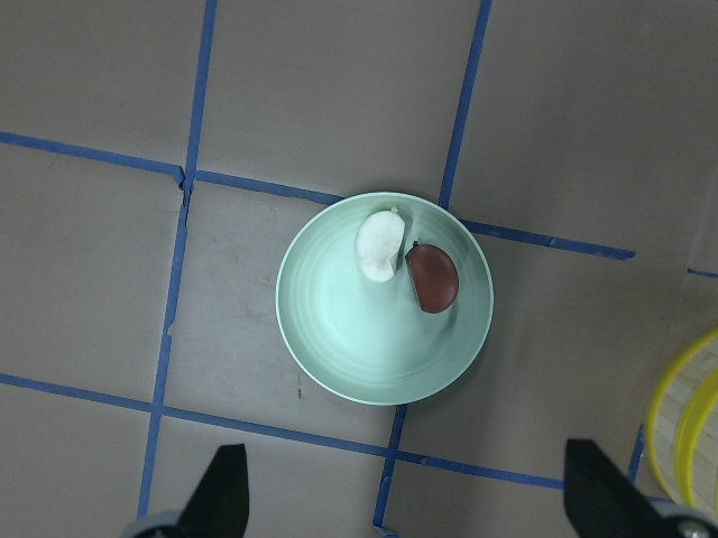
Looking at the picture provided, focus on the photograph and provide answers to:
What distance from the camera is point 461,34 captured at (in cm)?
46.8

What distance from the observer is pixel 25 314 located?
51.6 centimetres

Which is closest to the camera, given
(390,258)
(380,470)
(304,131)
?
(390,258)

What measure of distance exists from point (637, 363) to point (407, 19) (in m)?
0.393

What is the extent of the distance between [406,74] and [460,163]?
0.310 ft

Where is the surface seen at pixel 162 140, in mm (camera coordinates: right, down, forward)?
(-188, -123, 489)

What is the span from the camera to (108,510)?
545 mm

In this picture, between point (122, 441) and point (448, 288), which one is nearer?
point (448, 288)

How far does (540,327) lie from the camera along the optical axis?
506mm

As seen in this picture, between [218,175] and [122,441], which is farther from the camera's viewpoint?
[122,441]

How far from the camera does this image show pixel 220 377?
521 millimetres

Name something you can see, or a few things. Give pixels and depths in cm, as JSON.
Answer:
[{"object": "white bun", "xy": [380, 246], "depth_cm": 45.8}, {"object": "brown bun", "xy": [434, 279], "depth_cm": 45.9}]

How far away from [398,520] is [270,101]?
0.438 metres

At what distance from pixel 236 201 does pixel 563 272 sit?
320 millimetres

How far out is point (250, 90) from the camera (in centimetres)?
48.0

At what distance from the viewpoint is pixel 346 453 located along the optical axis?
530 mm

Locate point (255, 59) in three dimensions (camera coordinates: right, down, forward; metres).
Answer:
(-0.098, -0.193, 0.476)

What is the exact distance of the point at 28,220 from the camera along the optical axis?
502 mm
